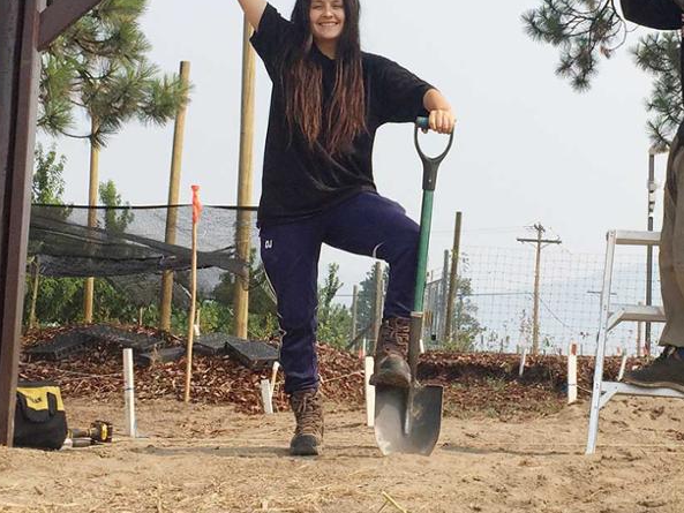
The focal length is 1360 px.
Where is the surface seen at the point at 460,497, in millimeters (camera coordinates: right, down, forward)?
(285, 574, 3266)

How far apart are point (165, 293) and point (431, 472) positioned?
5700mm

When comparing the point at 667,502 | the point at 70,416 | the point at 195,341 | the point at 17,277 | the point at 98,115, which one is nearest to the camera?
the point at 667,502

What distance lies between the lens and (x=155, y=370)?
25.2ft

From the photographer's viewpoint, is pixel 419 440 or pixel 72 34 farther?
pixel 72 34

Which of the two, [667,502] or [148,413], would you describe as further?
[148,413]

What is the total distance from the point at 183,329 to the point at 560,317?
11.7 feet

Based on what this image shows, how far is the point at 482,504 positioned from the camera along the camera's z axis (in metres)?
3.19

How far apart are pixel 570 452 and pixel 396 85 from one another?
1.45 m

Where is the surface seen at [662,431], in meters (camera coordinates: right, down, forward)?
(1.43, 0.78, 6.03)

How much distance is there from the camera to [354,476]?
360 cm

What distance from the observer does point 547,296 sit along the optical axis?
1185 centimetres

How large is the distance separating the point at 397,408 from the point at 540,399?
10.5ft

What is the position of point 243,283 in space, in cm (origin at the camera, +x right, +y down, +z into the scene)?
(-64, 17, 898)

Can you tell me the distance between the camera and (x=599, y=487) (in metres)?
3.51

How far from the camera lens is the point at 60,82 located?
29.4ft

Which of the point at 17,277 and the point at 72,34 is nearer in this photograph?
the point at 17,277

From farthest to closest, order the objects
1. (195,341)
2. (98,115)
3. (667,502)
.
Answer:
(98,115)
(195,341)
(667,502)

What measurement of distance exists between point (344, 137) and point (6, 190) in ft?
3.37

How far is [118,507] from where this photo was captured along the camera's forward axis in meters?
3.12

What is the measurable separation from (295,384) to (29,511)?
4.53ft

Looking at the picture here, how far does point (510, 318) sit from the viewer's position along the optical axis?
1193cm

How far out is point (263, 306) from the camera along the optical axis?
939cm
